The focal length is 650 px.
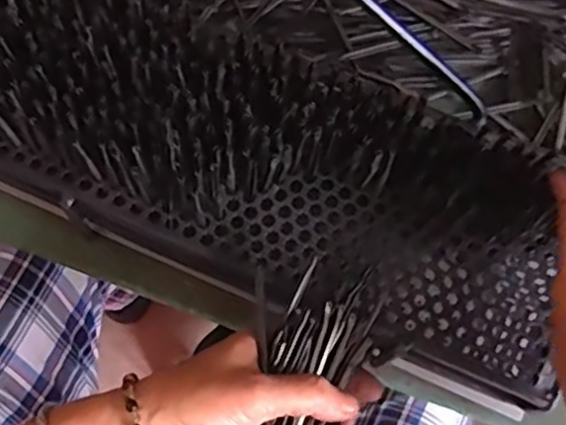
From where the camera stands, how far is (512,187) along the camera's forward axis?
393mm

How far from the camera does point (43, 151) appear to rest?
15.85 inches

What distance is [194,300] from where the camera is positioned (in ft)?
1.528

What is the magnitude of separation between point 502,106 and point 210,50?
0.784ft

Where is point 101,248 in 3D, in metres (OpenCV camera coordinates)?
(-0.134, 0.027, 0.466)

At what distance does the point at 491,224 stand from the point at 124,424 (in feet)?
0.787

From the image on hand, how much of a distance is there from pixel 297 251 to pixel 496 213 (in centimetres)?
11.9

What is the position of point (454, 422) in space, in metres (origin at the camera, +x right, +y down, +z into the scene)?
(0.133, 0.165, 0.514)

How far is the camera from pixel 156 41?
15.02 inches

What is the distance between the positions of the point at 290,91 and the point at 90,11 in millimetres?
128

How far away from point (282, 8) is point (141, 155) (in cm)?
22.2

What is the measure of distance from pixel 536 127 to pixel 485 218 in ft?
0.448

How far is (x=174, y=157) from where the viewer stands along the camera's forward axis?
0.359 meters

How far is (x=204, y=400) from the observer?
30.1 cm

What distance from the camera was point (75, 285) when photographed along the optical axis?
21.69 inches

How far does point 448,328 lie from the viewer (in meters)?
0.396

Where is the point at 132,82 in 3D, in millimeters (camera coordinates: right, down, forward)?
(-87, -74, 372)

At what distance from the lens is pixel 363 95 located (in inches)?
14.92
